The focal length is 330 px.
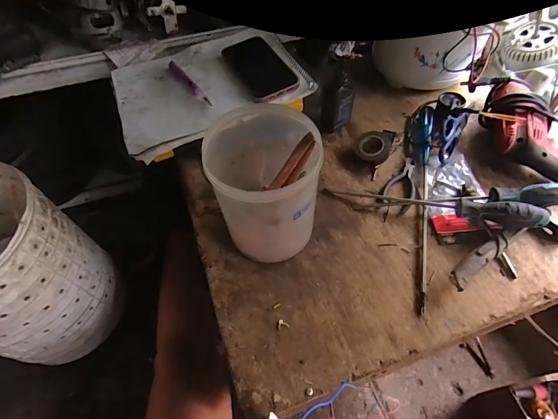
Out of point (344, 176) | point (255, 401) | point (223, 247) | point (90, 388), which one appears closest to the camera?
point (255, 401)

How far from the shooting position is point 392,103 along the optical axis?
0.683m

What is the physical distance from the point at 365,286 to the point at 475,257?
148mm

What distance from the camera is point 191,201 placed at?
1.744 ft

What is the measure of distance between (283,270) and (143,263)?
471 mm

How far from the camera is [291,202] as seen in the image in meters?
0.368

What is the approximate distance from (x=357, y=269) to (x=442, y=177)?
0.226m

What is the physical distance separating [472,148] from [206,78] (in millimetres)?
486

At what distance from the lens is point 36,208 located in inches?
19.36

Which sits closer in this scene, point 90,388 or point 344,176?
point 344,176

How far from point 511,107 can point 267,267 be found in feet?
1.595

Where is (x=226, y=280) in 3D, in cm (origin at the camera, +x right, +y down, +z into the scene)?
(-7.4, 10.0, 47.1)

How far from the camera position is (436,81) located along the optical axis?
0.658 m

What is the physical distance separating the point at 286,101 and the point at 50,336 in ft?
1.851

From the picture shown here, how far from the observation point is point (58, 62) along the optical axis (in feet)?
2.081

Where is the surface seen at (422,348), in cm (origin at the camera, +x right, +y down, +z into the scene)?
(17.7, 17.2, 41.3)

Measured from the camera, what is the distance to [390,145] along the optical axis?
0.566 m

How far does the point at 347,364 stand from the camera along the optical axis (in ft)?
1.329

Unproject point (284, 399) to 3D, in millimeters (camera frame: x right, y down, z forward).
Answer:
(7, 219, 386)

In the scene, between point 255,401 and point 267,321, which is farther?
point 267,321

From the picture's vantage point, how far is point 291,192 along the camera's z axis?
35.2 centimetres

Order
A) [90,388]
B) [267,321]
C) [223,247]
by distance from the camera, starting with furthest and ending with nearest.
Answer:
[90,388]
[223,247]
[267,321]

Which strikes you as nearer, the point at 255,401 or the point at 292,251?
the point at 255,401
